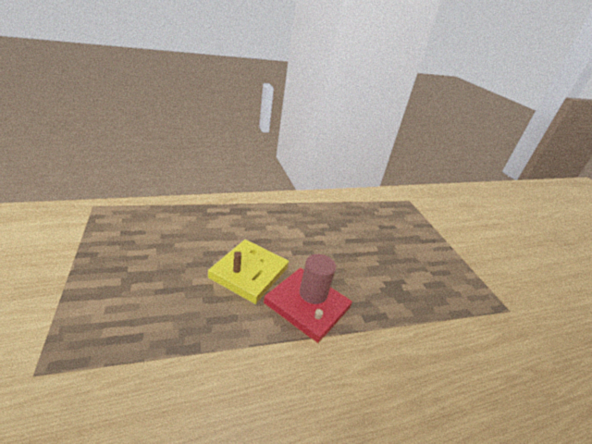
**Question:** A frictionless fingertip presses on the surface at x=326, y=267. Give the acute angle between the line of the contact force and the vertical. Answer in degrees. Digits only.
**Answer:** 0

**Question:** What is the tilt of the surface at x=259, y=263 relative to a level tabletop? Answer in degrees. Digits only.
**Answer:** 3

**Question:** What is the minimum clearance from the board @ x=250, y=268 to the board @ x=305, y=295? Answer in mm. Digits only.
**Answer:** 8

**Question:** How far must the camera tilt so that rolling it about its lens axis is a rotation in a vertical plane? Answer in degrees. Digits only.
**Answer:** 35

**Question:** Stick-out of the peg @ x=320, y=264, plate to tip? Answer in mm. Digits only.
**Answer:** 54

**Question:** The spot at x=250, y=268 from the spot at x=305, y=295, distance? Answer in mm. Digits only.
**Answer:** 92

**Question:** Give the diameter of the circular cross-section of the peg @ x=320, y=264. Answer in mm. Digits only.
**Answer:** 40

